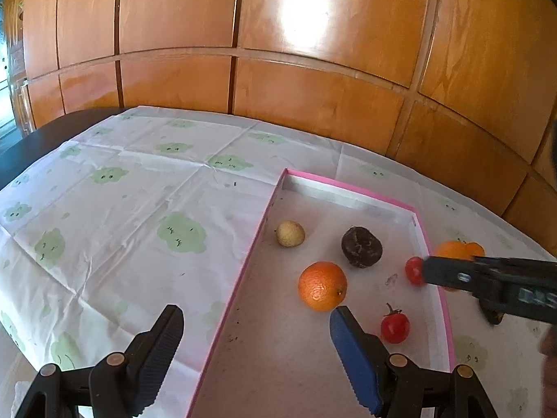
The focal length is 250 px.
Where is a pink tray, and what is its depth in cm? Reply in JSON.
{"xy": [274, 403], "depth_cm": 14.7}
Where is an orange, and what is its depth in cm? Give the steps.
Location: (322, 281)
Opposite edges: (322, 261), (322, 311)
Apparent span = 311 - 261 = 50 px
True span ~ 3.9 cm
Distance from the camera = focal length * true span / apparent span = 250 * 3.9 / 50 = 19.5 cm
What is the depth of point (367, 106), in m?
0.44
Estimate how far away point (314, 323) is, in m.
0.20
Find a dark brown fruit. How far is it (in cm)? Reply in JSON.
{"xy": [363, 250], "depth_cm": 22.6}
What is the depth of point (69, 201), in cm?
28.2
